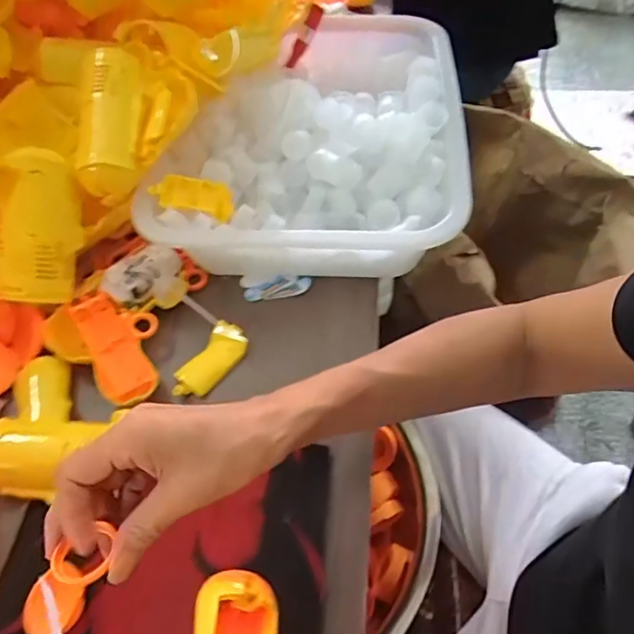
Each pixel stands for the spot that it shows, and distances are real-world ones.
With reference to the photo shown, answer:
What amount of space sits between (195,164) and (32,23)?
0.739 feet

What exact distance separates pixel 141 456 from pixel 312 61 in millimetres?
546

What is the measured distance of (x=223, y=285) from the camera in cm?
52.0

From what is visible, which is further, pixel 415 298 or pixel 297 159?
pixel 415 298

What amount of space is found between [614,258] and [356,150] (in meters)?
0.370

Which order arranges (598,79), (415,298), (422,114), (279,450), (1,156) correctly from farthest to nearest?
(598,79), (415,298), (422,114), (1,156), (279,450)

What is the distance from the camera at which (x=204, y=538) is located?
0.382 m

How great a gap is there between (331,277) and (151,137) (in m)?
0.204

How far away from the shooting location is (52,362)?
0.454 metres

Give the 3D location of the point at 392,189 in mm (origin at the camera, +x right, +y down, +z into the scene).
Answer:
(72, -121, 500)

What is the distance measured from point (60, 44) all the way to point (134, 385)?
0.337 meters

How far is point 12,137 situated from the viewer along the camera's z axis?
1.599 ft

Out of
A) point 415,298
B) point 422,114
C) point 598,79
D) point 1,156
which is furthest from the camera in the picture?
point 598,79

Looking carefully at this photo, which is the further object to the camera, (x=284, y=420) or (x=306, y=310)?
(x=306, y=310)

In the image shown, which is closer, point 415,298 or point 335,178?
point 335,178

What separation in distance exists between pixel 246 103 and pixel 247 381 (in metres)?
0.289

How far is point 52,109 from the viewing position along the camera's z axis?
506 millimetres

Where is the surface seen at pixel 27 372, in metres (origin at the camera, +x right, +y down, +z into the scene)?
(-0.250, 0.048, 0.453)

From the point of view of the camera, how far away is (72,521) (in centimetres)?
27.1

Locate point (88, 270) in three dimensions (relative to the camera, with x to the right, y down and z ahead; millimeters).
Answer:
(-233, -47, 536)

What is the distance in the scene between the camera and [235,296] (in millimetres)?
509

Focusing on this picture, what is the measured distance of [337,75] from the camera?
66.8 cm

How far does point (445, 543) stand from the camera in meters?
0.558
